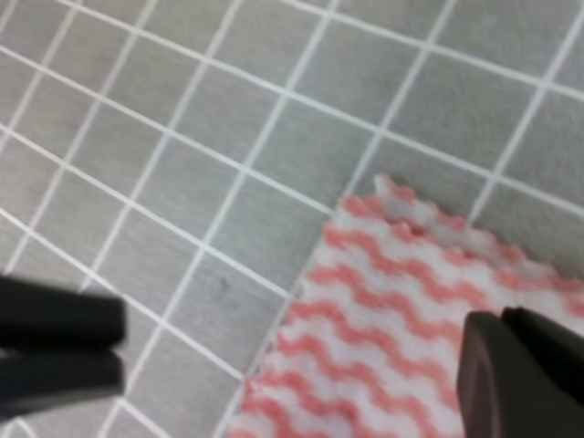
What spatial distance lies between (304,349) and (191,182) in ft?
0.30

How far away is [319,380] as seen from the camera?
213 mm

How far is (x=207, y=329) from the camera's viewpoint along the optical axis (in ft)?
0.78

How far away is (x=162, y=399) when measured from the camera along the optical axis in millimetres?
239

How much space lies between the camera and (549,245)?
0.637 feet

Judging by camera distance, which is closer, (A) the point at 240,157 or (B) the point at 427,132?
(B) the point at 427,132

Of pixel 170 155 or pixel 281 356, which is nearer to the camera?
pixel 281 356

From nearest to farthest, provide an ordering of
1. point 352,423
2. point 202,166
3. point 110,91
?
1. point 352,423
2. point 202,166
3. point 110,91

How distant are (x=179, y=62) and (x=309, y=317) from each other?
0.14 meters

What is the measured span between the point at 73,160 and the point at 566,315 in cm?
22.9

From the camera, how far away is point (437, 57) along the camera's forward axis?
0.22 m

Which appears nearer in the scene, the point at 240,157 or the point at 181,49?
the point at 240,157

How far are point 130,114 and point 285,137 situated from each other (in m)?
0.08

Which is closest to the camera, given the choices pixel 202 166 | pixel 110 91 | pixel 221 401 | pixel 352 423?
pixel 352 423

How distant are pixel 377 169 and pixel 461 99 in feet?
0.13

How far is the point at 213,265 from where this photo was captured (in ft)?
0.79

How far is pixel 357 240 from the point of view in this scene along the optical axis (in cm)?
21.7

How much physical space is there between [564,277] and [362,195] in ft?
0.25

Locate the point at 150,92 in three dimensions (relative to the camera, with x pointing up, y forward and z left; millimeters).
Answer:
(69, 270, 64)

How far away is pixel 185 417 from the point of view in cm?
23.4

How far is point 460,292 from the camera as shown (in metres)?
0.20

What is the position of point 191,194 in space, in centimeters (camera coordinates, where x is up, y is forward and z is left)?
(1.8, 25.2, 4.1)

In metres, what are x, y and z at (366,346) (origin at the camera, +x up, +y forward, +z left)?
(-0.042, 0.209, -0.032)
